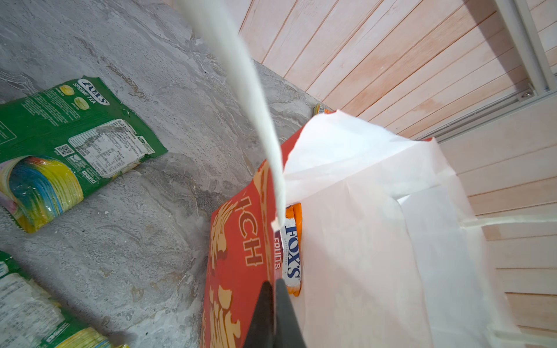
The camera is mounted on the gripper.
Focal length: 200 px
<question>Is point column 146, row 270 less than 20 centimeters out from the lens? Answer yes or no.</question>
<answer>No.</answer>
<question>Check if point column 217, row 156 is closer to camera than point column 258, row 285. Answer yes or no.</question>
<answer>No.</answer>
<question>Could you estimate how far point column 479, row 116 is from the camera in cm? A rough figure will do. Just the number.</question>
<answer>62</answer>
<question>In three-dimensional space, how far apart are point column 359, row 88 and point column 316, row 16 in cm? A rough figure will do. Just the number.</question>
<answer>23</answer>
<question>What's the camera's distance to point column 185, row 164 in cm? A rough figure will do. Just the number.</question>
<answer>32</answer>
